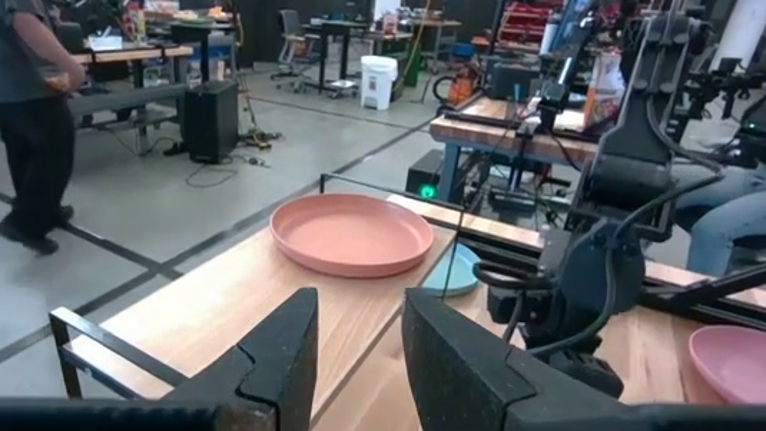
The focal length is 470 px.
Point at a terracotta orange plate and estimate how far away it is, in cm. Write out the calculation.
Location: (347, 234)
Opposite edges: (274, 235), (433, 235)
Apparent span = 433 - 274 = 159 px
True span ≈ 18.8 cm
Depth = focal length × true span / apparent span = 470 × 18.8 / 159 = 55.6 cm
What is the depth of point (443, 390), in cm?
8.0
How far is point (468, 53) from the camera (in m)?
5.699
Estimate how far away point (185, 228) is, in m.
2.789
